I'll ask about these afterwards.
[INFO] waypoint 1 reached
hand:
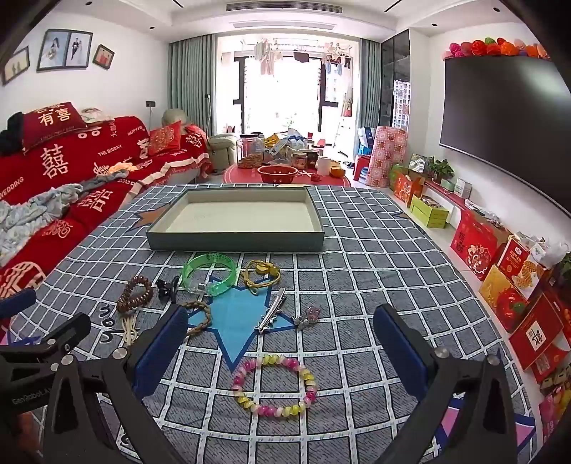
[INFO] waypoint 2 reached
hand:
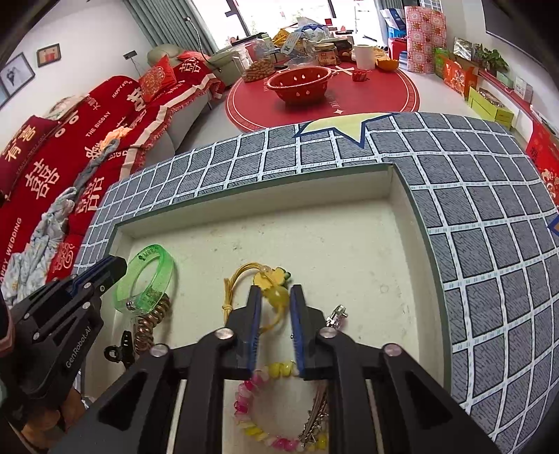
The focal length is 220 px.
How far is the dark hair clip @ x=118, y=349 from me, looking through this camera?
13 cm.
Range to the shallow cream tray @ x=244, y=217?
Roughly 18 cm from the viewpoint.
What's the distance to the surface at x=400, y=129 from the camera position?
Estimated at 19 cm.
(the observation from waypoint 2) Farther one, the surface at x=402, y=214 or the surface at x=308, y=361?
The surface at x=402, y=214 is deeper.
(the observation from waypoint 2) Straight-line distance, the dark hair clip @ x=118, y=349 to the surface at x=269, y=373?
My estimate is 14 cm.
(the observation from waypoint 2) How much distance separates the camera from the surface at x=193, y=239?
19 cm from the camera.
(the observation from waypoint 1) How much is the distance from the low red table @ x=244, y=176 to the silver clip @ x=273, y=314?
I get 101 cm.
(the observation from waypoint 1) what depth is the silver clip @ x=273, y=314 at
That's 23 cm.
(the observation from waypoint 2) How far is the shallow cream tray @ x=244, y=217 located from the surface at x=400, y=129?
About 20 cm apart.
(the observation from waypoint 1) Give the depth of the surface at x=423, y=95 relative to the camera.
Approximately 178 cm.
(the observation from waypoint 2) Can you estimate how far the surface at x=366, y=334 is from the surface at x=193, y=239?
I get 16 cm.
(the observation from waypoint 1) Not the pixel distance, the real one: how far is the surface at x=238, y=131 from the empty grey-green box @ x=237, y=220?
It's about 465 cm.
